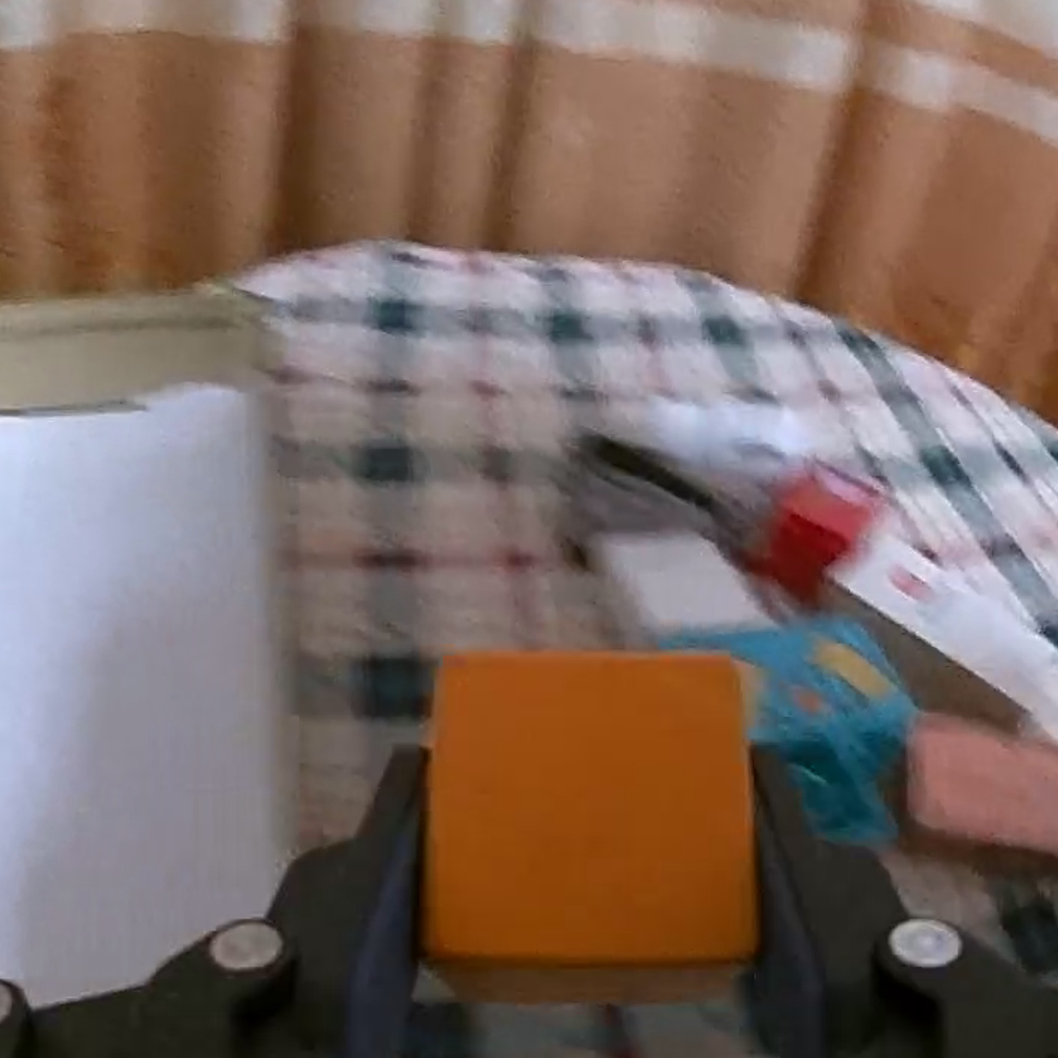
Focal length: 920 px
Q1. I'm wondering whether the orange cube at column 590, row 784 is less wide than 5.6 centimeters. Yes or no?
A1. yes

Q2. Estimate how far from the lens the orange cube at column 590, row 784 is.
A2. 10.2 centimeters

